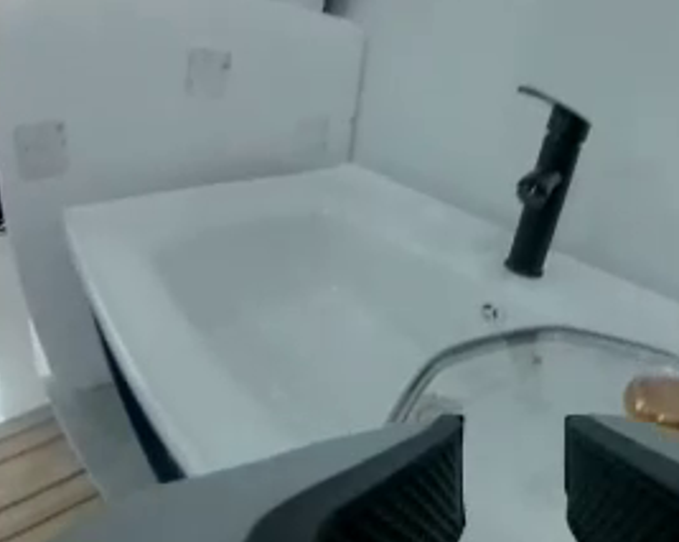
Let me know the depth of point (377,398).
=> 38.1 centimeters, roughly.
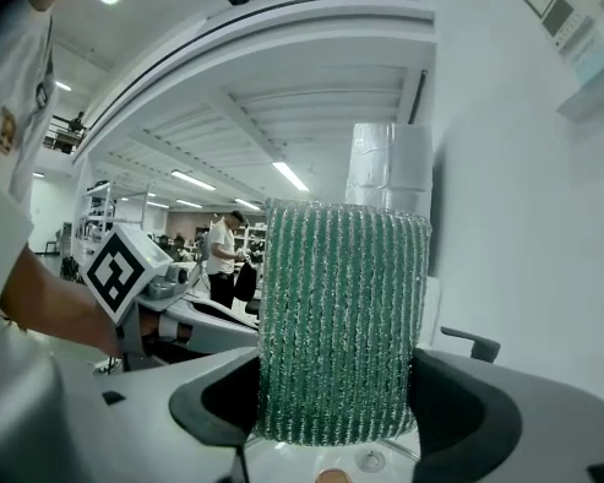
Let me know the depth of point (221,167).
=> 363.7 centimeters, roughly.
